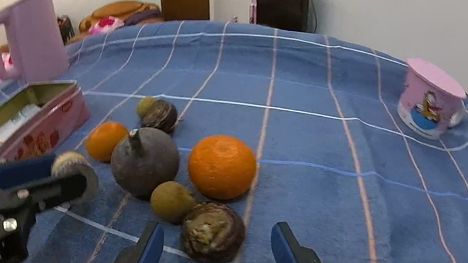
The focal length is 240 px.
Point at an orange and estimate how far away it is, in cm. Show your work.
Pixel: (220, 163)
Endpoints: (188, 167), (256, 167)
Size in pixels = 256 - 188 = 68 px
Physical size ≈ 4.5 cm
Depth = focal length × physical size / size in pixels = 240 × 4.5 / 68 = 15.9 cm
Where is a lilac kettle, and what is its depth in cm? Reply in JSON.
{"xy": [36, 44], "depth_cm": 33.4}
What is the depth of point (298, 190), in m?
0.164
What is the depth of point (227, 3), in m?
2.872
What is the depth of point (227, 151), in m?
0.151
